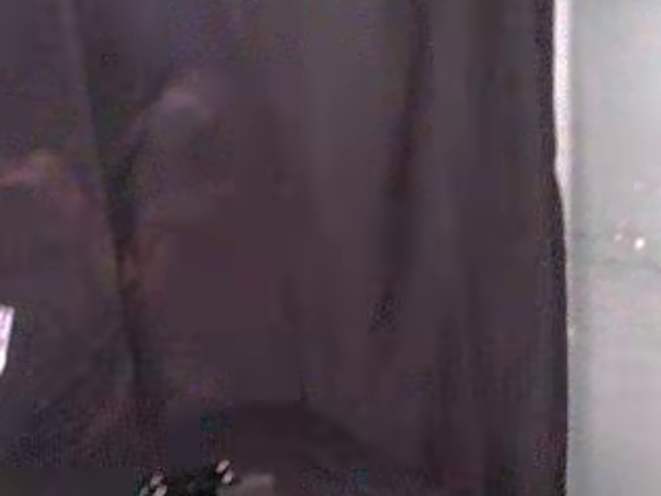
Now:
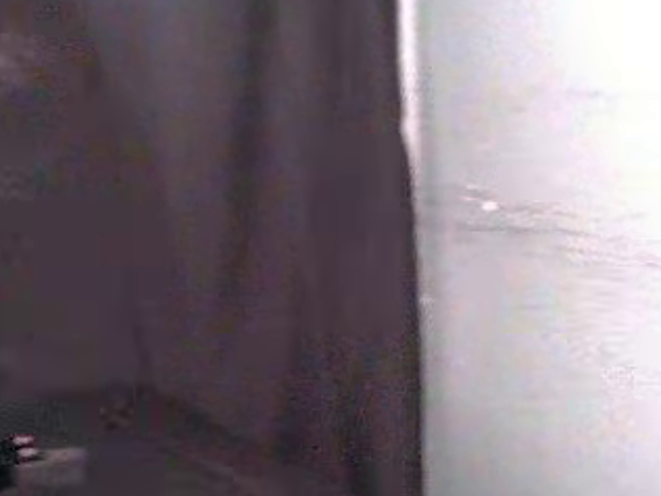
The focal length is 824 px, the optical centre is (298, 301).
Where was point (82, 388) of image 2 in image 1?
[243, 403]
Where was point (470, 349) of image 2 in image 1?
[616, 380]
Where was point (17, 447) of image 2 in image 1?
[220, 473]
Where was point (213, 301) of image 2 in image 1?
[366, 326]
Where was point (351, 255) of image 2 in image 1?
[499, 286]
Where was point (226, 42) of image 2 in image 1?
[386, 85]
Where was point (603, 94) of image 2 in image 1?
out of view
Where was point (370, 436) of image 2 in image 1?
[512, 460]
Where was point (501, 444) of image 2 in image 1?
[645, 476]
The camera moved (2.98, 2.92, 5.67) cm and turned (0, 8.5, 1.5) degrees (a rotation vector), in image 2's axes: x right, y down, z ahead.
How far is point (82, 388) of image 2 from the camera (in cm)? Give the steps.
Same point in image 1: (243, 403)
Lens distortion: small
With the camera's turn undone = (243, 403) rotated by (0, -8.5, -1.5) degrees = (121, 408)
Parallax in x = 121 - 82 = 39 px
Pixels from centre = 121 - 298 = -177 px
Depth = (focal length * move right - pixels from centre * move ahead) / parallax = (824 * 2.98 - (-177) * 5.67) / 39 = (2455.52 - (-1003.59)) / 39 = 3459.11 / 39 = 88.7 cm
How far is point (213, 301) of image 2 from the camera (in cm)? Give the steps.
Same point in image 1: (366, 326)
Lens distortion: small
With the camera's turn undone = (366, 326) rotated by (0, -8.5, -1.5) degrees = (244, 326)
Parallax in x = 244 - 213 = 31 px
Pixels from centre = 244 - 298 = -54 px
Depth = (focal length * move right - pixels from centre * move ahead) / parallax = (824 * 2.98 - (-54) * 5.67) / 31 = (2455.52 - (-306.18)) / 31 = 2761.7 / 31 = 89.1 cm
